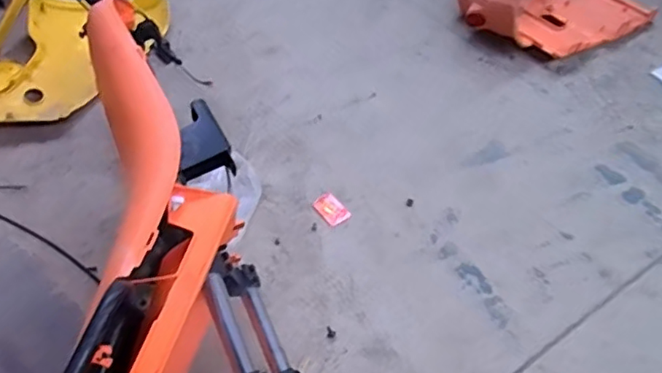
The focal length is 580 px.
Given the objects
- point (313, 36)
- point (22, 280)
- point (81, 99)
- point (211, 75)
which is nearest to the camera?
point (22, 280)

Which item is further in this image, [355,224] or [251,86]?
[251,86]

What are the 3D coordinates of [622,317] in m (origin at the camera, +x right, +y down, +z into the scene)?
(0.487, 0.225, 1.111)

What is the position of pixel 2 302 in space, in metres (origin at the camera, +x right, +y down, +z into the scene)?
(-0.560, 0.199, 0.901)

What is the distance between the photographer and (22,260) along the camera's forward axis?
37.60 inches

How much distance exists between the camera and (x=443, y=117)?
1.401m

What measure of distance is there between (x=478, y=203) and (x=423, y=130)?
0.222 metres

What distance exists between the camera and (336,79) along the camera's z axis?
1434mm

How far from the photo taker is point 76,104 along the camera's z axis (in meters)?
1.203

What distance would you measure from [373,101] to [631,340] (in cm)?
68.2

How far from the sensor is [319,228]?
1.117m

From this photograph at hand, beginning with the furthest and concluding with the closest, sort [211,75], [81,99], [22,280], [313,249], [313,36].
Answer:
[313,36]
[211,75]
[81,99]
[313,249]
[22,280]

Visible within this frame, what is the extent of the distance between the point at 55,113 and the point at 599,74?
133.2 centimetres

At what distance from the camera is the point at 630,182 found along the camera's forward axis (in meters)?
1.339

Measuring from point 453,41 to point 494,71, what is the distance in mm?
147

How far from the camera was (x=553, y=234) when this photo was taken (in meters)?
1.211

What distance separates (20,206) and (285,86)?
666 millimetres

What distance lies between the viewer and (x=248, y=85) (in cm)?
136.6

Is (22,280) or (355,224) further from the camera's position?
(355,224)

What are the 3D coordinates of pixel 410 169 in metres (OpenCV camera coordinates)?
(0.156, -0.036, 1.260)

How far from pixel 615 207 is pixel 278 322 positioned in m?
0.738

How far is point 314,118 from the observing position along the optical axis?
1.326 m

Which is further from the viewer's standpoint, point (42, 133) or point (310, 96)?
point (310, 96)
